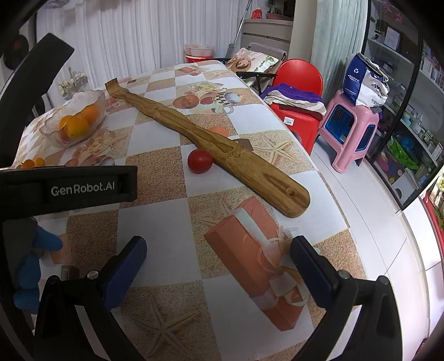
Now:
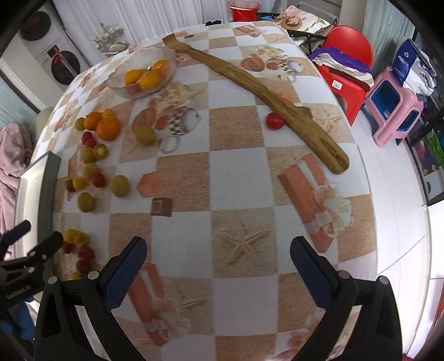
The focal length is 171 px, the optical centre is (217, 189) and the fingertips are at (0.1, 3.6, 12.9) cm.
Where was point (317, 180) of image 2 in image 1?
[265, 232]
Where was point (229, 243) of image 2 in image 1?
[145, 331]
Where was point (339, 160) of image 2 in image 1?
[295, 197]
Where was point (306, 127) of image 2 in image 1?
[243, 163]
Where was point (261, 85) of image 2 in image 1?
[188, 122]
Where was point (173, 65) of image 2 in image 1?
[103, 110]
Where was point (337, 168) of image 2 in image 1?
[293, 210]
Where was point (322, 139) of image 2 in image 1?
[267, 174]
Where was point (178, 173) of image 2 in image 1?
[85, 237]
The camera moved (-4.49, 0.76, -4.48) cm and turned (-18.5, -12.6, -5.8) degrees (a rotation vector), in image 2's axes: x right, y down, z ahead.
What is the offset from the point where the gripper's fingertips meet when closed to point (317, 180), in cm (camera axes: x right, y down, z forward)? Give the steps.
Same point in image 1: (265, 232)
Lens distortion: too large to triangulate
Estimated depth ~ 15.8 cm
Right of the camera ~ 10.4 cm
Down from the camera ~ -1.0 cm
From the fingertips = (right, down, depth) - fingertips = (10.4, -1.0, 15.8) - (0.1, 3.6, 12.9) = (10.3, -4.6, 2.9) cm
Between the fingers? no
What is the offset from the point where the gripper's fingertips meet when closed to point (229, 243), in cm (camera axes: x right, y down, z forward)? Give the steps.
Same point in image 1: (145, 331)
Lens distortion: too large to triangulate
Estimated depth ~ 15.4 cm
Right of the camera = (x - centre x) * depth / focal length = (229 - 217) * 15.4 / 171 = 1.1 cm
Down from the camera = (y - centre y) * depth / focal length = (243 - 189) * 15.4 / 171 = 4.9 cm
From the fingertips = (right, down, depth) - fingertips = (1.1, 4.9, 15.4) - (0.1, 3.6, 12.9) = (1.0, 1.3, 2.5) cm
Between the fingers? no
